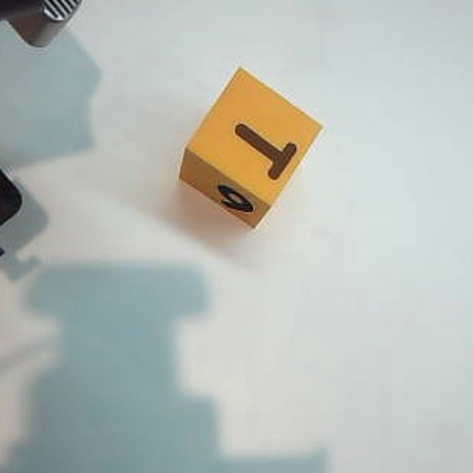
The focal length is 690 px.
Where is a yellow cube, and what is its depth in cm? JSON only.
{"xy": [254, 138], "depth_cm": 34.2}
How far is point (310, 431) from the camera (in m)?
0.389
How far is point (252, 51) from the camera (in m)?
0.397
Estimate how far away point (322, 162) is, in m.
0.400
